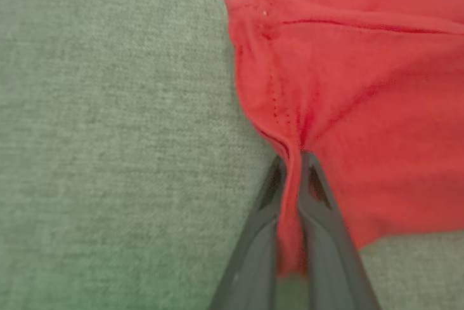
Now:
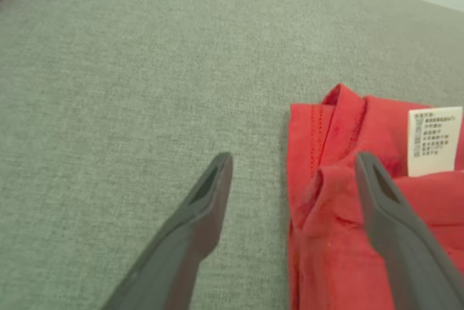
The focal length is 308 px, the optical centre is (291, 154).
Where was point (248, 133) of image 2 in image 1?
[159, 89]
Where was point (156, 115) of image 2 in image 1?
[7, 71]
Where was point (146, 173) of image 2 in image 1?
out of view
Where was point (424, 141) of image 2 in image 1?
moved
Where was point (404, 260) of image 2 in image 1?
on the gripper
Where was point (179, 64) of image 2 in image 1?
out of view
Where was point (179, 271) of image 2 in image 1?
on the gripper
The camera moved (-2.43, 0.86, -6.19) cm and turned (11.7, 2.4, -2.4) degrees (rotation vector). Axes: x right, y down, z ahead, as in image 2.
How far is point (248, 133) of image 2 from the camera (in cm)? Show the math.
In image 1: (159, 89)
Lens distortion: small
With the camera's turn undone = (159, 89) rotated by (-11.7, -2.4, 2.4) degrees = (148, 147)
Disparity in x = 148 − 248 = -100 px
Pixels from centre = 148 − 291 = -143 px
Depth = (focal length × move right − pixels from centre × move ahead) ÷ disparity = (308 × (-2.43) − (-143) × (-6.19)) ÷ (-100) = (-748.44 − 885.17) ÷ (-100) = -1633.61 ÷ (-100) = 16.3 cm
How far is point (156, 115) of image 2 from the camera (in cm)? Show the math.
In image 1: (7, 71)
Lens distortion: too large to triangulate
Depth by eye ≈ 15.4 cm
